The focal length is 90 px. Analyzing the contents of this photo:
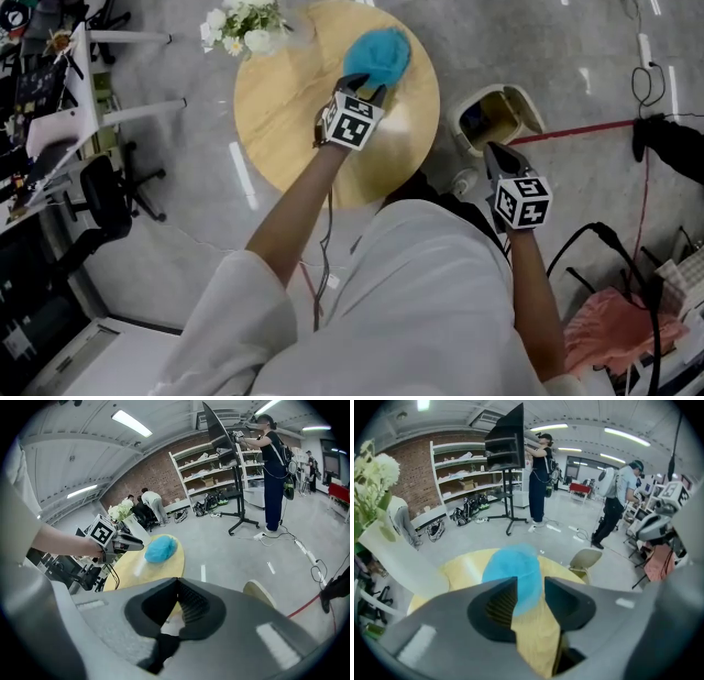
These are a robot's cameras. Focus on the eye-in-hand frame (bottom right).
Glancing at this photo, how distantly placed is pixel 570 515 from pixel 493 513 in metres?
2.10

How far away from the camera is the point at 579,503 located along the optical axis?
3.24 metres

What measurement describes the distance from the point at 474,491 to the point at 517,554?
10.112 feet

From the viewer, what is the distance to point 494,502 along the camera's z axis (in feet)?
8.85

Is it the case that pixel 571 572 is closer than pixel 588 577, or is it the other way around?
pixel 571 572

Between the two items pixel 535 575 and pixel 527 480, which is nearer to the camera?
pixel 535 575

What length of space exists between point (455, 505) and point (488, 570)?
3.08 meters

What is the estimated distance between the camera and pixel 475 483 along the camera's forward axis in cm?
195.9

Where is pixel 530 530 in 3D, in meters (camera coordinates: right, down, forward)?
(0.021, -0.186, 1.581)

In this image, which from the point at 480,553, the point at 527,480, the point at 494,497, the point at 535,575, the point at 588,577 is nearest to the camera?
the point at 535,575

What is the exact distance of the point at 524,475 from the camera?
10.041ft

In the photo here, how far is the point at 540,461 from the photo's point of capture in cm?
104.4

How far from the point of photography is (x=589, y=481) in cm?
291.4

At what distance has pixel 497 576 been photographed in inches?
6.29

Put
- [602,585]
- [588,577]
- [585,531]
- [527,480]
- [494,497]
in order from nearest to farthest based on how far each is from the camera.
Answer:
[588,577], [602,585], [585,531], [494,497], [527,480]

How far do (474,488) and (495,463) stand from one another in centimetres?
131.4

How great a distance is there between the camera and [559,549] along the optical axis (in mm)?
1286

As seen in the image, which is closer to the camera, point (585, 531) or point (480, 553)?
point (480, 553)

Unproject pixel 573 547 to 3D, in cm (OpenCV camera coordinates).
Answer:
(73.8, 13.2, 131.8)

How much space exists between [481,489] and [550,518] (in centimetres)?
246.2

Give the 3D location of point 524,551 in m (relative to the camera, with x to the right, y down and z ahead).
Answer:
(-0.010, 0.026, 0.196)

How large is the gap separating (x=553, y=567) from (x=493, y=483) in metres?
3.57

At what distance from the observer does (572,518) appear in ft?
6.91
